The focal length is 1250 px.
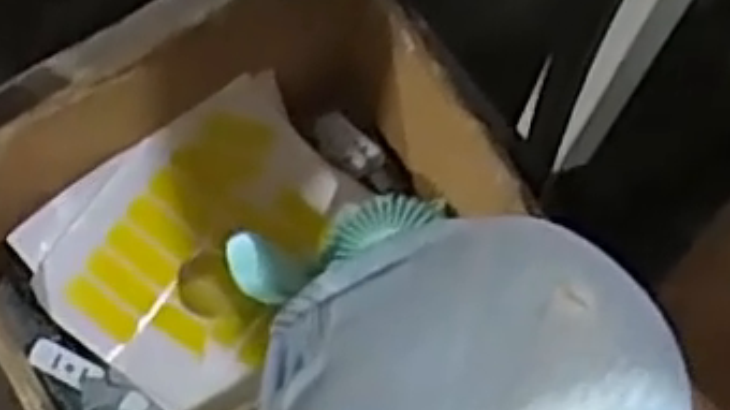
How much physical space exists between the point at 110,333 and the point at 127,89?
0.184 meters

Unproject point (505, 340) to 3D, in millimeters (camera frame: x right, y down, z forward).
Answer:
(38, 37, 345)

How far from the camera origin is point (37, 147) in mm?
796

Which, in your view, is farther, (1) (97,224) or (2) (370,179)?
(2) (370,179)

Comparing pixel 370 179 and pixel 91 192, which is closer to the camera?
pixel 91 192

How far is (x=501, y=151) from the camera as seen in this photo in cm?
80.4

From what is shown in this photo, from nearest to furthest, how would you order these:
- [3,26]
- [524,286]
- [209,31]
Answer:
[524,286]
[209,31]
[3,26]

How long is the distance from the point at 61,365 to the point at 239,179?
18.5cm

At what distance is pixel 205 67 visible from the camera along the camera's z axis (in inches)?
32.43

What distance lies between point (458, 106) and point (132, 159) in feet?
0.746

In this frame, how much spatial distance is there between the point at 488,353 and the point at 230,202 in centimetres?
58.3

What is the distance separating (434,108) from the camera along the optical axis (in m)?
0.827

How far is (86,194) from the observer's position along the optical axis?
85.3 centimetres

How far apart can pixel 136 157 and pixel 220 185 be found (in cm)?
7.2

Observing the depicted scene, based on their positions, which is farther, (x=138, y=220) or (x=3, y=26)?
(x=3, y=26)

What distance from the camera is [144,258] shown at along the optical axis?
88.8cm

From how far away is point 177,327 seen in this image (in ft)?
2.936

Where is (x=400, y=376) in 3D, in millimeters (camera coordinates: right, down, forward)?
(10, 47, 348)

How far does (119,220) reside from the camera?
871 millimetres

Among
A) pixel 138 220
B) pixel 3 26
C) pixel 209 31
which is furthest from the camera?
pixel 3 26

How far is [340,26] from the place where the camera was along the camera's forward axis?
2.902 ft

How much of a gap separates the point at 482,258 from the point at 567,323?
0.034 metres

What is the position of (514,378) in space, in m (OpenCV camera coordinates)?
(0.039, 0.046, 0.340)
